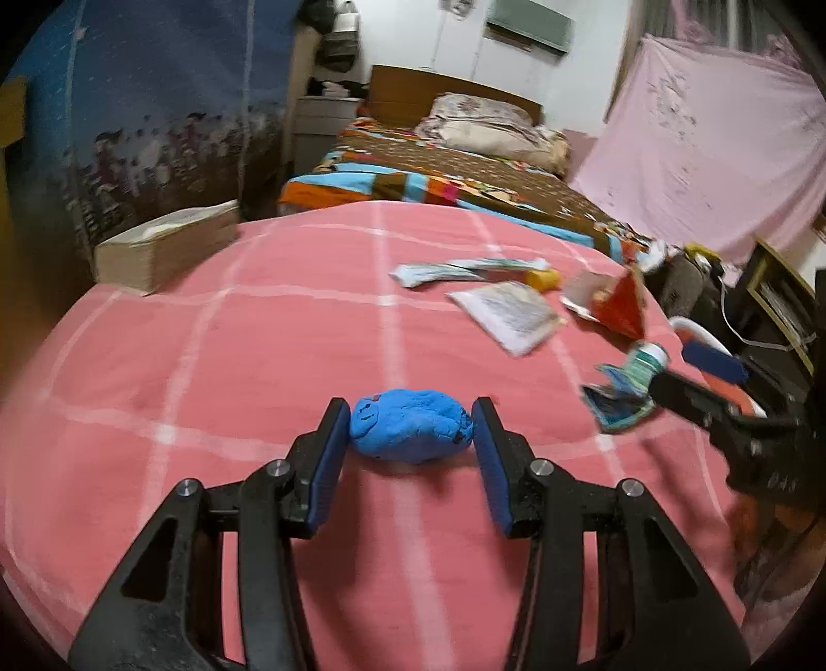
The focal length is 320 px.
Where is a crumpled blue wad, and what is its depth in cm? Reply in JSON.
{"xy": [412, 431], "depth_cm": 10.0}
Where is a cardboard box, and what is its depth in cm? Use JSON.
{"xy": [165, 248], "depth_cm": 17.7}
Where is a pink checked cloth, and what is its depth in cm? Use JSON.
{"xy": [258, 362], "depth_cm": 14.1}
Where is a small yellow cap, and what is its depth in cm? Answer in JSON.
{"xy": [542, 280], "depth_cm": 22.8}
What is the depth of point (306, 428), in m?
0.122
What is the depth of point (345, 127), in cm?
177.4
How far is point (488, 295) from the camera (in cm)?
20.0
